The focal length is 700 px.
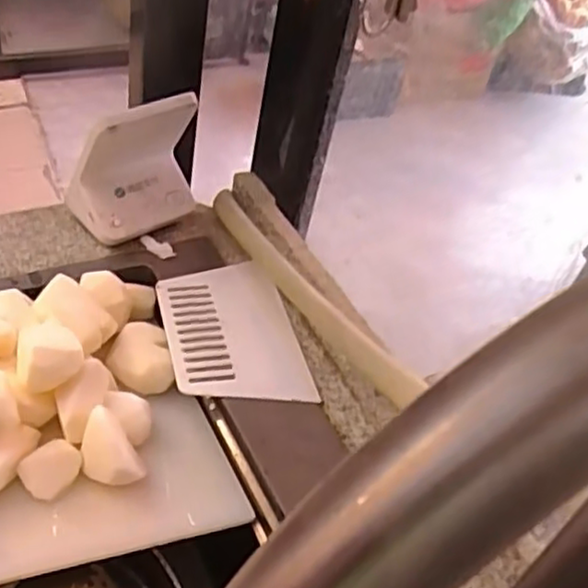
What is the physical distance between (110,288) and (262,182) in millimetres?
203

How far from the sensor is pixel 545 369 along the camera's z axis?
123 millimetres

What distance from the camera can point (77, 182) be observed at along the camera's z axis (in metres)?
0.732

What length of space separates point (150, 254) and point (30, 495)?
31.0 cm

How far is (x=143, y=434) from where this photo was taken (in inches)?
23.87

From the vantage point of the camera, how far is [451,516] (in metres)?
0.118

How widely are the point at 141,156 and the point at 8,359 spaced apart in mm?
271

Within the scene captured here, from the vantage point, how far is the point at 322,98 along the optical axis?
0.688 metres

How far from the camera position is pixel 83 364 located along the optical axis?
0.571m

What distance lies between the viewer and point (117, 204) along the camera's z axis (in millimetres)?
754

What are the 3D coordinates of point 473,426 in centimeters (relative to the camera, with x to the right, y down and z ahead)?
(2.8, 2.2, 12.1)

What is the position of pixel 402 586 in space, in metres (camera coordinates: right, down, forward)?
(0.017, 0.048, 0.117)

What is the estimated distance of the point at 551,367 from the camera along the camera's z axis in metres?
0.123

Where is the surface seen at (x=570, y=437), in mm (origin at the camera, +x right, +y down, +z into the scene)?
(42, 24, 122)

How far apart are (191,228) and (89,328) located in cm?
21.5

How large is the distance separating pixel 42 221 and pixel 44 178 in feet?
6.097

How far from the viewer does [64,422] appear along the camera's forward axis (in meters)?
0.567
